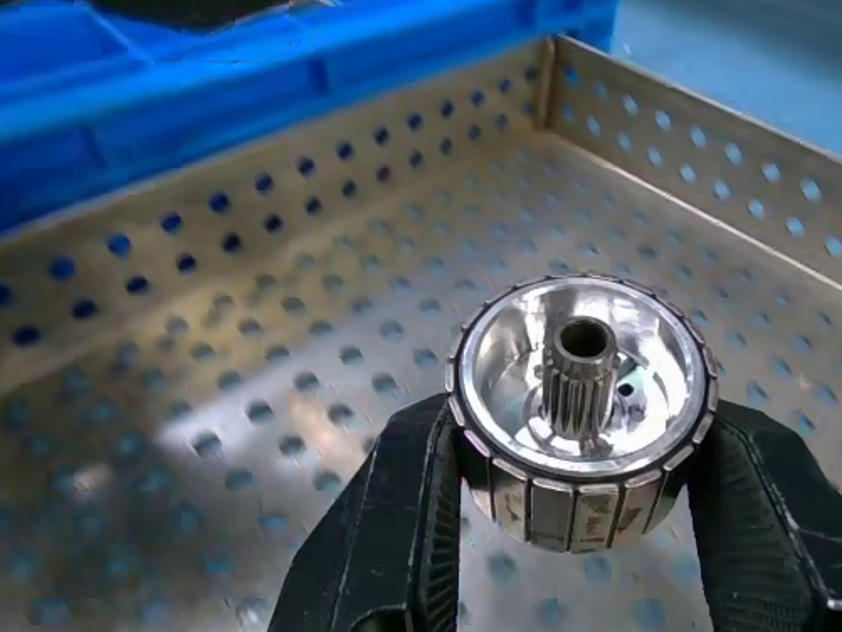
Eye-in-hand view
### If I'm looking through this camera, how far away is the roller? A rough figure will do.
8 cm

### Does the roller fit in 4.6 cm of space side to side?
yes

